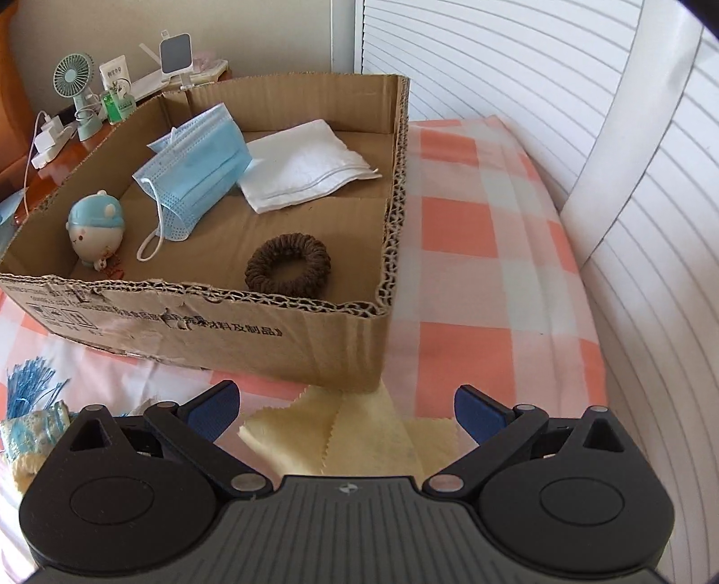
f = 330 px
Where along the depth axis is the surface at (630, 316), counting from the camera? (Unit: centimeters)
20.3 cm

How far is the surface at (308, 511) from the surface at (224, 227)? (Unit: centimeters)
20.0 cm

So how far away from us is the surface at (113, 284) in this picture? (Unit: centimeters)
10.8 cm

